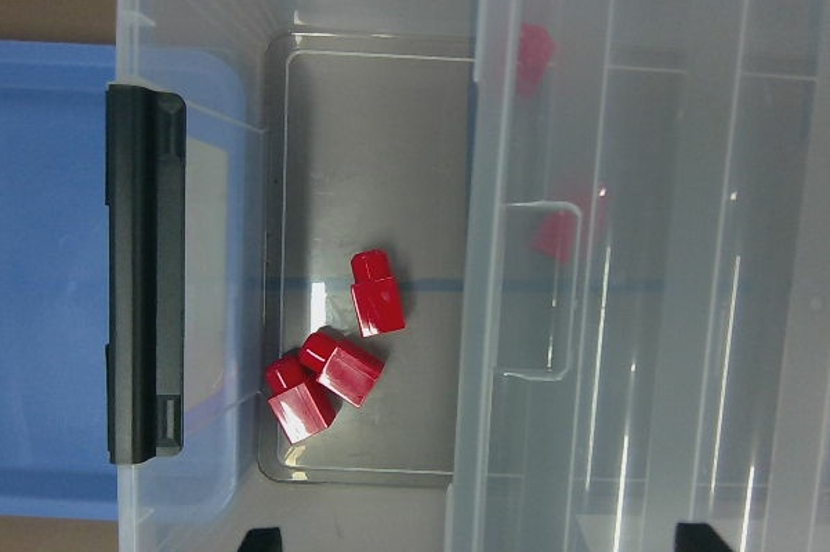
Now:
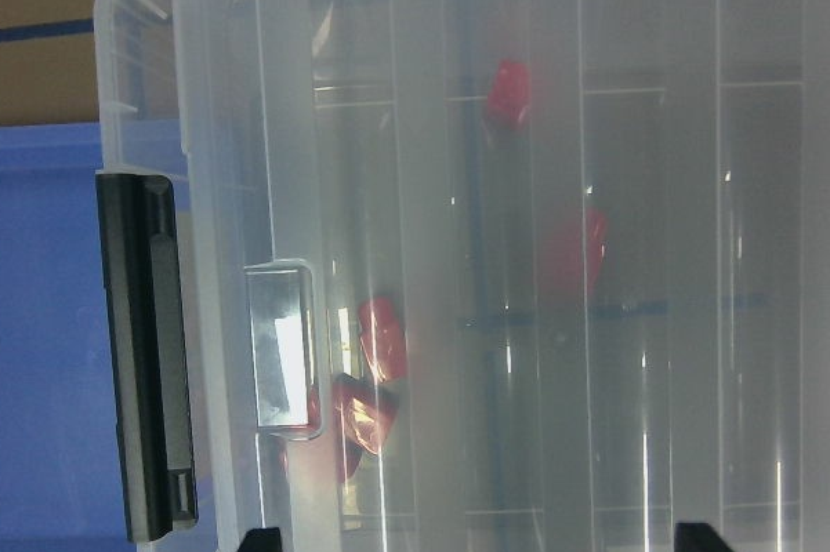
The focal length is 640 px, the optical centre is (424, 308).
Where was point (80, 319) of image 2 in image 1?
[64, 248]
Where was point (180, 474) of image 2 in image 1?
[168, 399]
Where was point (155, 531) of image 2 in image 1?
[138, 455]
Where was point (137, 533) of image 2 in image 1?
[120, 455]
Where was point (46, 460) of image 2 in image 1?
[15, 389]
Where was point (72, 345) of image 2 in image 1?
[53, 274]
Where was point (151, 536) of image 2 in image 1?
[134, 458]
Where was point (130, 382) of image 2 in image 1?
[126, 302]
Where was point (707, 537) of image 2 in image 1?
on the gripper
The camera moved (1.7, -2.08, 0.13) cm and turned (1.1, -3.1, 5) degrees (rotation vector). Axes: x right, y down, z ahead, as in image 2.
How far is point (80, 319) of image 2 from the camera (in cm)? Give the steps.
Same point in image 1: (64, 248)
Lens distortion: small
Without the rotation = (64, 248) rotated by (-1.1, 3.1, -5) degrees = (105, 291)
Disparity in y = 291 - 319 = -28 px
Pixels from centre = 291 - 308 = -17 px
Depth = (focal length * move down - pixels from centre * move ahead) / disparity = (640 * (-2.08) - (-17) * 0.13) / (-28) = (-1331.2 - (-2.21)) / (-28) = -1328.99 / (-28) = 47.5 cm
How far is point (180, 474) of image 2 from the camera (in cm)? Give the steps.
Same point in image 1: (168, 399)
Lens distortion: small
Without the rotation = (168, 399) rotated by (-1.1, 3.1, -5) degrees = (216, 430)
Disparity in y = 430 - 474 = -44 px
Pixels from centre = 430 - 308 = 122 px
Depth = (focal length * move down - pixels from centre * move ahead) / disparity = (640 * (-2.08) - 122 * 0.13) / (-44) = (-1331.2 - 15.86) / (-44) = -1347.06 / (-44) = 30.6 cm
